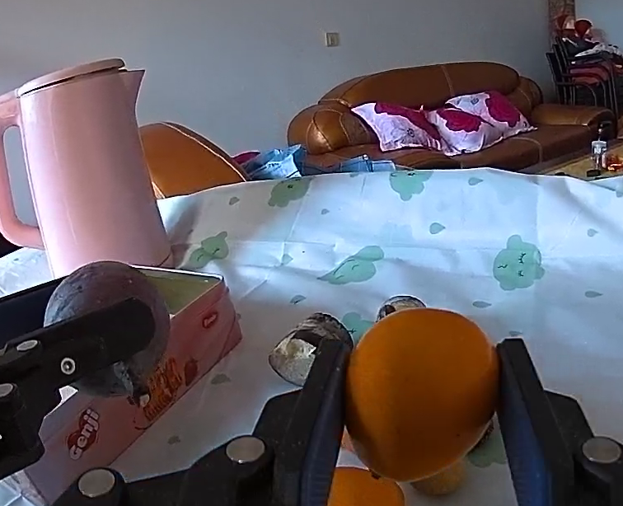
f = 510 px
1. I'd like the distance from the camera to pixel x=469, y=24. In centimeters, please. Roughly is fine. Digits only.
347
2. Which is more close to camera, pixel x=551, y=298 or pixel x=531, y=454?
pixel x=531, y=454
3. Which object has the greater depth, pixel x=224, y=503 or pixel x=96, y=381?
pixel x=96, y=381
